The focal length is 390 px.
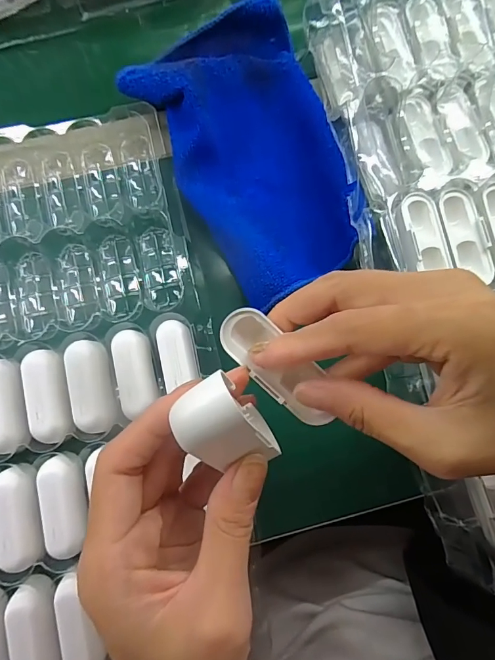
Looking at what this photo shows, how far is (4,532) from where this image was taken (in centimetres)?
24.9

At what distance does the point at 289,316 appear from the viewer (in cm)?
17.9

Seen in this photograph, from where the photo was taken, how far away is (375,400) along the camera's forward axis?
0.155 m

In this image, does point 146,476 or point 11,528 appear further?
point 11,528

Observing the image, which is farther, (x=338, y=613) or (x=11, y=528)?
(x=338, y=613)

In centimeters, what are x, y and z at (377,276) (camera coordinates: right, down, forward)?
(5.4, -2.2, 16.4)

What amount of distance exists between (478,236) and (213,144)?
0.200m

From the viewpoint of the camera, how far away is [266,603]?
0.337 metres

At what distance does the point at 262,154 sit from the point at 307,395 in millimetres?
224

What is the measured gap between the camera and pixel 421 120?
0.961 feet

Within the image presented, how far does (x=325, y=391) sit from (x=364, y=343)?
0.028m

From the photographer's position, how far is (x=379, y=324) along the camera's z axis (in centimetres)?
14.3

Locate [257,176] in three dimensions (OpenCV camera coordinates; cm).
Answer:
(0.7, -11.9, 30.9)

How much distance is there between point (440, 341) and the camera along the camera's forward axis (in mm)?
134

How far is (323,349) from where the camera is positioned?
6.05 inches

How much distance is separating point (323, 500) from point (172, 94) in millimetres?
327

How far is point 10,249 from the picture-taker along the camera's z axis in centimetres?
30.0

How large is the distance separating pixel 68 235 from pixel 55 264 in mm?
25

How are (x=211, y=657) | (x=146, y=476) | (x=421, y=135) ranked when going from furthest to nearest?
(x=421, y=135), (x=146, y=476), (x=211, y=657)

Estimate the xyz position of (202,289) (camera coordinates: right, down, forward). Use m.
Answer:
(-0.035, -0.031, 0.306)

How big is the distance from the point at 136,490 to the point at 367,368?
114mm

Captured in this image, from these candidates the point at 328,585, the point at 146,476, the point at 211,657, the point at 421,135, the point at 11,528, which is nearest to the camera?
the point at 211,657

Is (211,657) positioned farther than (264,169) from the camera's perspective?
No
